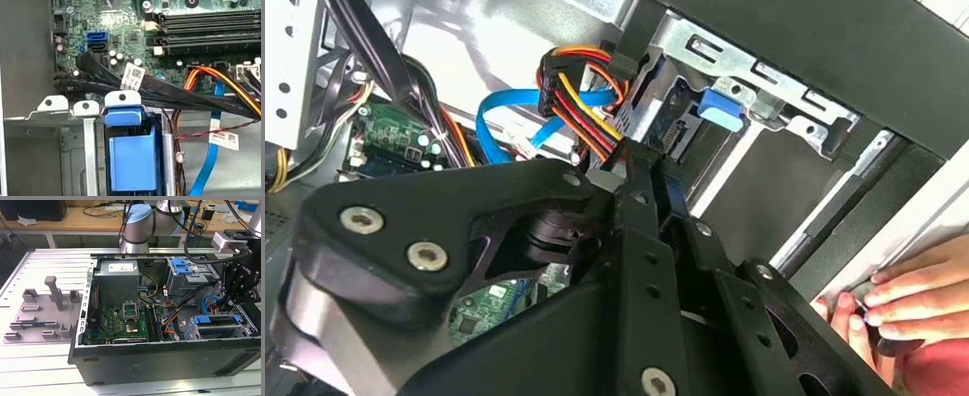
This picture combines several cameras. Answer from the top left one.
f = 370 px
Q: Find the distance between the spot at (193, 65) and the camera. In mm, please. Roughly is fine. Format: JSON
A: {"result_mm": 300}
Q: Is the distance from the camera to the metal cage at (43, 190) smaller than the distance from the camera to the spot at (241, 132)? Format: JSON
A: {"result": true}
Q: depth from camera for the spot at (76, 74)
In mm, please. Roughly is fine. Format: JSON
A: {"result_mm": 319}
